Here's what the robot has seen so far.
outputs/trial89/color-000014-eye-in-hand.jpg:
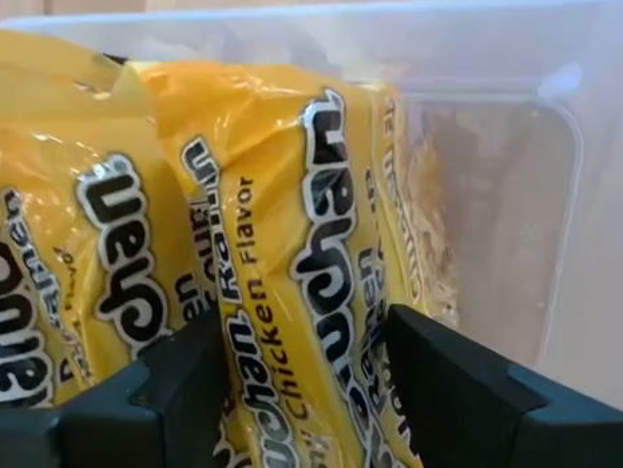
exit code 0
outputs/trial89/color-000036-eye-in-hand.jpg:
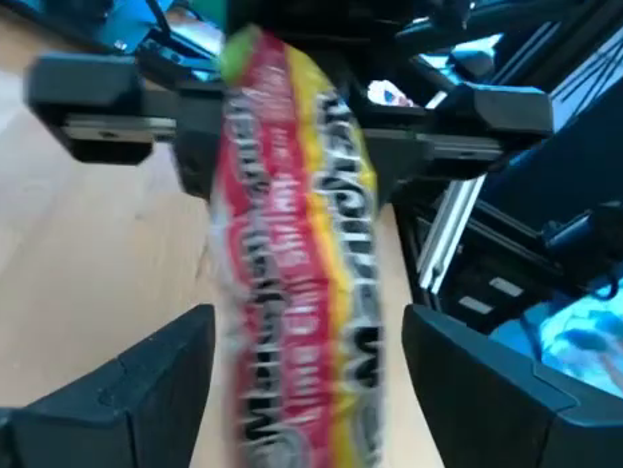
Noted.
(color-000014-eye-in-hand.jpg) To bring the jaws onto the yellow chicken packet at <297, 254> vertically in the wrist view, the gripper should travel 1.1 inches up.
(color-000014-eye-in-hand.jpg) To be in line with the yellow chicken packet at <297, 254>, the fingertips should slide 0.2 inches left.
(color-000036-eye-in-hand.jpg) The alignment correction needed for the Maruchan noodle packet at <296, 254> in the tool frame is 0.1 inches left and 0.6 inches up.
